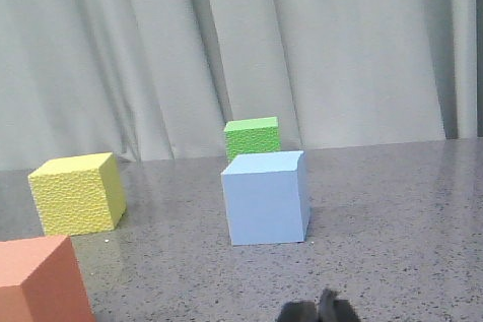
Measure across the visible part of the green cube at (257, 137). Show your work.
Real size ≈ 5.9 cm
Edges: (226, 141), (278, 135)
Apparent size = √((278 - 226)² + (141 - 135)²) = 52 px
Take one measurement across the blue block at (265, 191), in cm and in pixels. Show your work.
Real size ≈ 7.7 cm
Edges: (262, 153), (269, 242)
Apparent size = √((269 - 262)² + (242 - 153)²) = 89 px
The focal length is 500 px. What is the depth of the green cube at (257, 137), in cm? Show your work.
Depth = focal length · real size / apparent size = 500 · 5.9 / 52 = 56.7 cm
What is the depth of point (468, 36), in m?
0.64
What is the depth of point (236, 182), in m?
0.39
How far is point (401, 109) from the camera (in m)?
0.67
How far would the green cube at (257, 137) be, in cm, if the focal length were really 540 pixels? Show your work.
Depth = focal length · real size / apparent size = 540 · 5.9 / 52 = 61.3 cm
